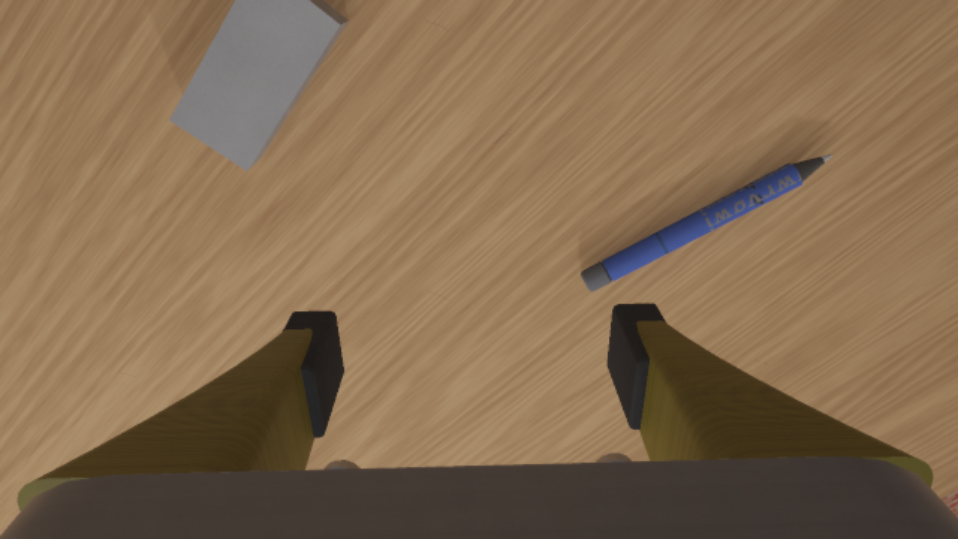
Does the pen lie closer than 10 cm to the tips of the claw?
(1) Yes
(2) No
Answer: (2) No
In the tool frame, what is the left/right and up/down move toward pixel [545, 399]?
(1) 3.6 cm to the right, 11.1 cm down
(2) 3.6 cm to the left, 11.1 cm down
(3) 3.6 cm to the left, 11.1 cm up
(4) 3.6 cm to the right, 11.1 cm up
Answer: (1) 3.6 cm to the right, 11.1 cm down
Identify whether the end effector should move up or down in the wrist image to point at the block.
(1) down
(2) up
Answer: (2) up
